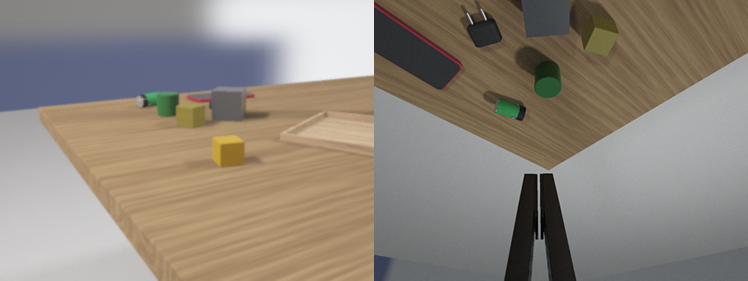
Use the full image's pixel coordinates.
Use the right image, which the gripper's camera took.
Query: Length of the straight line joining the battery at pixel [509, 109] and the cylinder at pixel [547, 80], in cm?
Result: Just about 9.9 cm.
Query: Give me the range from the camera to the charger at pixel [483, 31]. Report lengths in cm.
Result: It's about 33.2 cm away.
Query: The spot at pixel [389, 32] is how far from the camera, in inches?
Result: About 12.9 in.
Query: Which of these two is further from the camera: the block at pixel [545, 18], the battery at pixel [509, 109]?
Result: That's the battery.
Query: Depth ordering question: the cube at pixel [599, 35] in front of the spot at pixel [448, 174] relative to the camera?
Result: yes
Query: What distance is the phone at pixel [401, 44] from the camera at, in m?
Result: I'd say 0.343 m.
